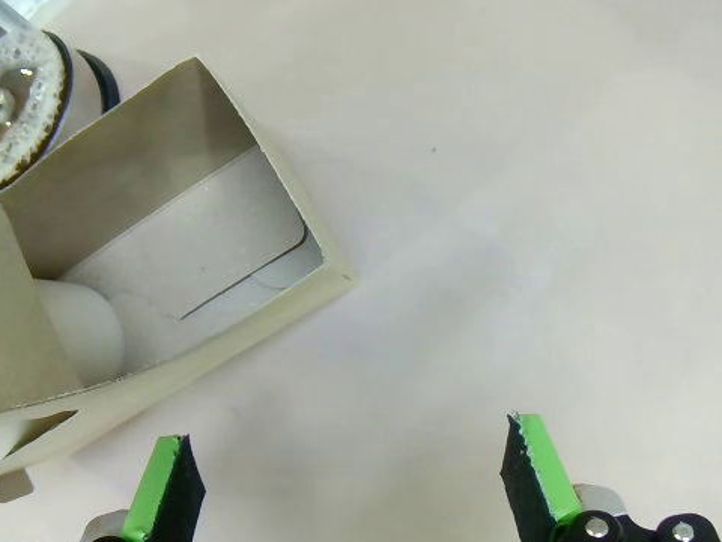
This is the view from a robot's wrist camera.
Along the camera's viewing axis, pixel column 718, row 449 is 21.7 centimeters out.
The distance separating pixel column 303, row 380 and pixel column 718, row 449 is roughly 20.7 centimeters.
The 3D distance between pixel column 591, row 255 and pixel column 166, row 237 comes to 20.3 centimeters.
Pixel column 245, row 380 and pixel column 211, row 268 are 5.5 centimeters apart.
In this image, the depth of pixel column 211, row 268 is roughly 25.3 centimeters.
